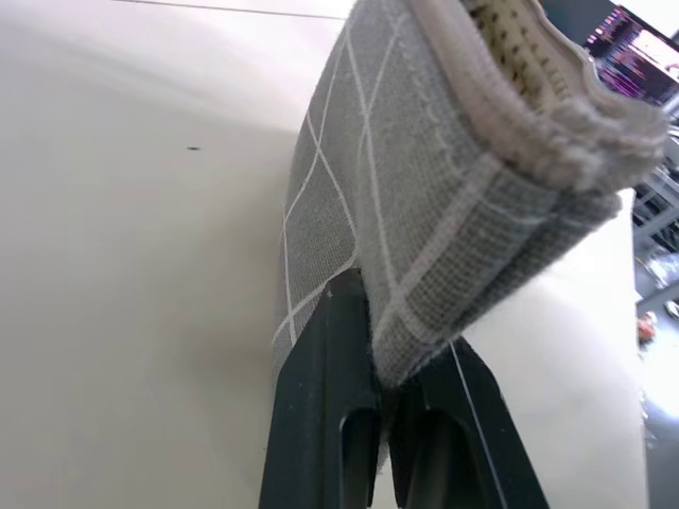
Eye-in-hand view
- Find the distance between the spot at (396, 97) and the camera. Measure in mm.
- approximately 73 mm
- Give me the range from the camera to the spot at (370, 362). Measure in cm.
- approximately 6.2 cm
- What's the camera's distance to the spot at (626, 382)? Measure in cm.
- approximately 24.2 cm
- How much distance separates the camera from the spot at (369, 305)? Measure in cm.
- approximately 7.0 cm
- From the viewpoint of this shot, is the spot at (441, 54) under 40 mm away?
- nope
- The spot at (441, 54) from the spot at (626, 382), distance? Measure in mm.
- approximately 256 mm
